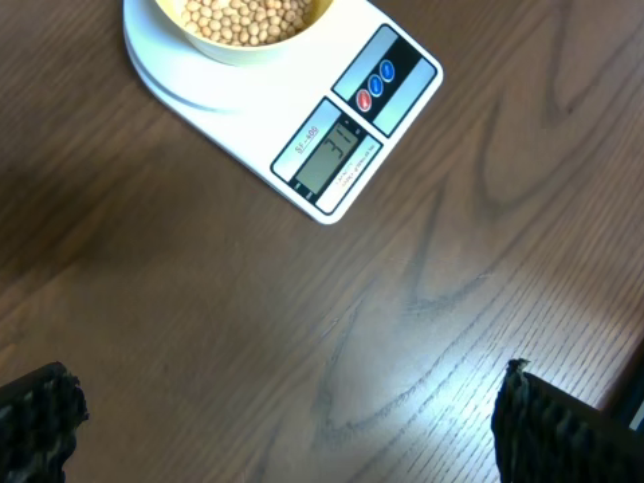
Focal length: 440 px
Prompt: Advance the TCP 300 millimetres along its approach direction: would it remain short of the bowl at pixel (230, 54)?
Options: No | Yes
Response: No

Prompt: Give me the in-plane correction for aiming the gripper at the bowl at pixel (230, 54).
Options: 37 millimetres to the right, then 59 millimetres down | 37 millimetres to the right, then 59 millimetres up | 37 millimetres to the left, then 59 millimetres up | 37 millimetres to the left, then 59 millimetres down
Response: 37 millimetres to the left, then 59 millimetres up

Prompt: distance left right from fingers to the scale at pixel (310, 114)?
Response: 13 millimetres to the right

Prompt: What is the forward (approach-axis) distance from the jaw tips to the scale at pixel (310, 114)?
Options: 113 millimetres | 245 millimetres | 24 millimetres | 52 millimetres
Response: 245 millimetres

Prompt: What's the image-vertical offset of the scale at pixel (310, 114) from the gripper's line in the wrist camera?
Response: 17 millimetres up

